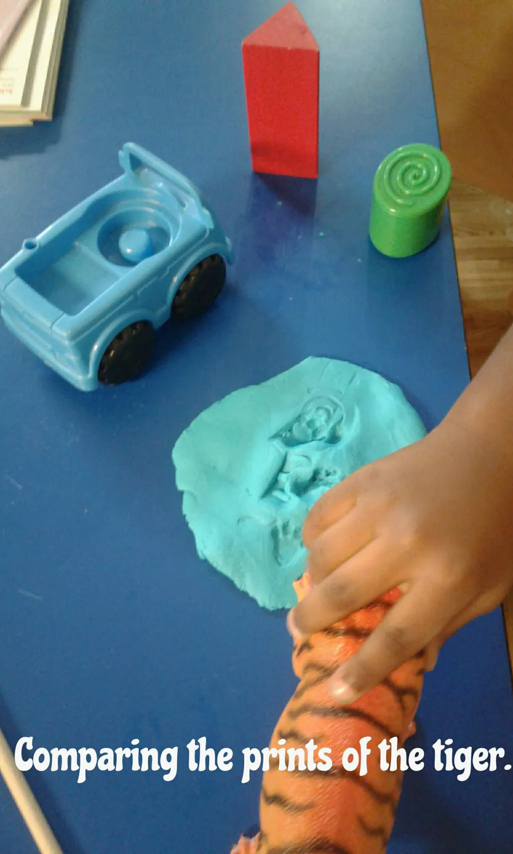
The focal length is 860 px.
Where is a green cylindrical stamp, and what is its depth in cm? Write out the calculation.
Location: (408, 200)
Edges: (391, 256), (425, 145)
Apparent span = sqrt((425 - 391)^2 + (256 - 145)^2) = 116 px
Actual span: about 4.7 cm
Depth = focal length * actual span / apparent span = 860 * 4.7 / 116 = 34.8 cm
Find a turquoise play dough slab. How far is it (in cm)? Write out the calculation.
Location: (282, 464)
Edges: (200, 555), (369, 370)
Apparent span = sqrt((369 - 200)^2 + (555 - 370)^2) = 251 px
Actual span: about 9.6 cm
Depth = focal length * actual span / apparent span = 860 * 9.6 / 251 = 32.9 cm
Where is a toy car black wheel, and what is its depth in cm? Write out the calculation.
Location: (126, 354)
Edges: (105, 384), (148, 323)
Apparent span = sqrt((148 - 105)^2 + (384 - 323)^2) = 75 px
Actual span: about 3.0 cm
Depth = focal length * actual span / apparent span = 860 * 3.0 / 75 = 34.4 cm
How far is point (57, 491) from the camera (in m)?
0.337
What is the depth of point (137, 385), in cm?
35.4
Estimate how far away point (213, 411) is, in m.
0.343
